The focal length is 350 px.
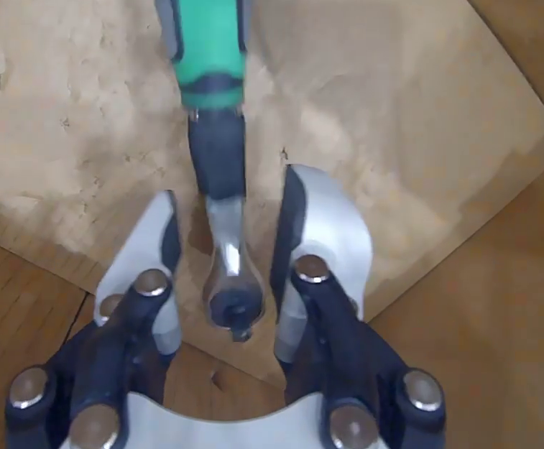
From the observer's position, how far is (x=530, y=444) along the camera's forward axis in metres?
0.143

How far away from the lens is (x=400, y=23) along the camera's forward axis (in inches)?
5.39

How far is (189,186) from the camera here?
0.162m

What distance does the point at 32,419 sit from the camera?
0.223 ft

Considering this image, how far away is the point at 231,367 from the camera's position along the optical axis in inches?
8.89

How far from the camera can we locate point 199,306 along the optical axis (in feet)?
0.650

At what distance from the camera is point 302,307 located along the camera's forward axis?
92 millimetres

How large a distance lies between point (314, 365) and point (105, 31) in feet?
0.448

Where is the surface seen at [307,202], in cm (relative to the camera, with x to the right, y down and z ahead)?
(1.0, -0.5, 10.4)

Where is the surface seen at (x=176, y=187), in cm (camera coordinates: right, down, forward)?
(-4.7, -1.5, 16.2)

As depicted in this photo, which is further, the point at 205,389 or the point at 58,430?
the point at 205,389

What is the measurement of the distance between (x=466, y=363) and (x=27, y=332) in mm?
200

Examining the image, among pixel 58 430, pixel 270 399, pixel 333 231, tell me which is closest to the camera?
pixel 58 430

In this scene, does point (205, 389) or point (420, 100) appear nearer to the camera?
point (420, 100)

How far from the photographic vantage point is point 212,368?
0.700 ft

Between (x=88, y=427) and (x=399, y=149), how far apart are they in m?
0.158

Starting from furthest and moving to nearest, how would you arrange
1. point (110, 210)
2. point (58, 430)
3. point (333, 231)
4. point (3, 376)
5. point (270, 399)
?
point (270, 399), point (110, 210), point (3, 376), point (333, 231), point (58, 430)

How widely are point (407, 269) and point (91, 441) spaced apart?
0.611 feet

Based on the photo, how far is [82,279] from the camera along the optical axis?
17.8cm

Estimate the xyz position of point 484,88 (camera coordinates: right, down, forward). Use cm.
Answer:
(9.8, -6.0, 15.8)

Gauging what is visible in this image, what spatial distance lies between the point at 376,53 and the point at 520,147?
95 millimetres

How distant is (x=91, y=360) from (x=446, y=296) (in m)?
0.182
